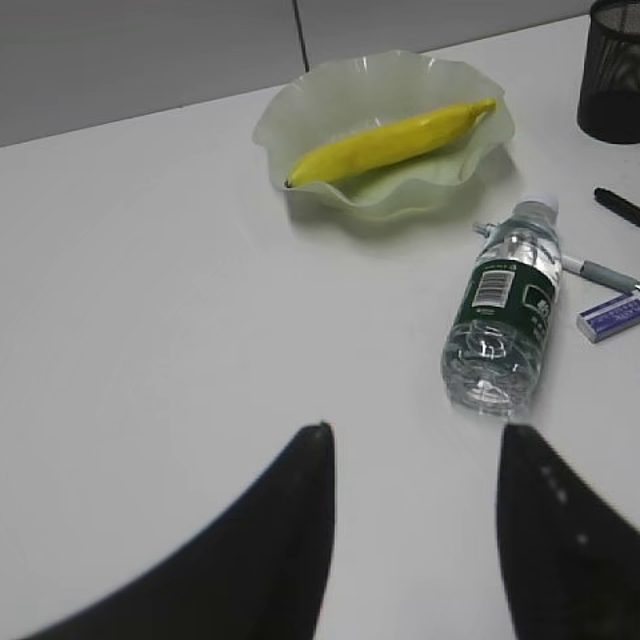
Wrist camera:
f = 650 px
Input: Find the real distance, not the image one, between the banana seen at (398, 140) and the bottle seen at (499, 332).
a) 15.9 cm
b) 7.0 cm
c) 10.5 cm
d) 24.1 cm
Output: d)
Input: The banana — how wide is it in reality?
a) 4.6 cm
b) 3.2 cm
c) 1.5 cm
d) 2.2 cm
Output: b)
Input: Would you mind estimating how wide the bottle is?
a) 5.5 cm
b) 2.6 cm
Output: a)
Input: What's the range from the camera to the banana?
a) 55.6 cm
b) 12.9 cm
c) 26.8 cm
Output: a)
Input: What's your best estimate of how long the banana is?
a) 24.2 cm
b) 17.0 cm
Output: b)
